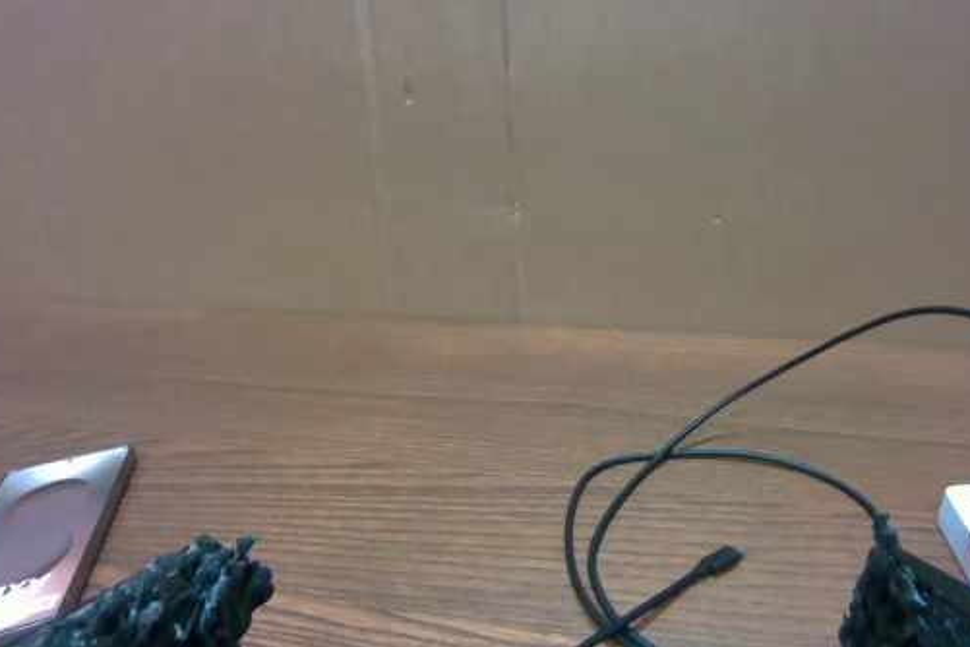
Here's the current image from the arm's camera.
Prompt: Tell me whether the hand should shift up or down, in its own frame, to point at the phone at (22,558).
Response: down

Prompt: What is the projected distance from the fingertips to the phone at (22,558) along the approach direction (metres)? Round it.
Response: 0.20 m

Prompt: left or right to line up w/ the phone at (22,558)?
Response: left

